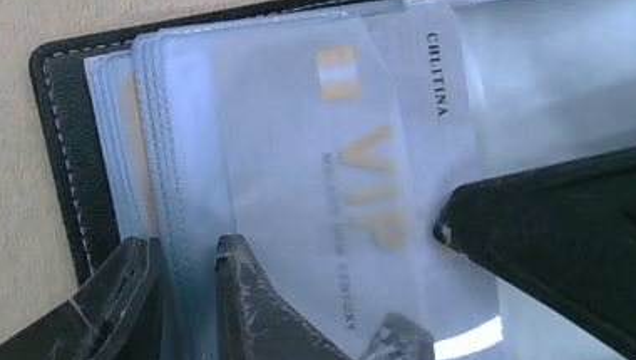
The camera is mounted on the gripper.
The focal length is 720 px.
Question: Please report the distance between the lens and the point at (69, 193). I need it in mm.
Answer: 152

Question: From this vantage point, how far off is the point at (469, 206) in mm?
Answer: 155

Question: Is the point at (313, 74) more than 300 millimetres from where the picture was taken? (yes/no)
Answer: no

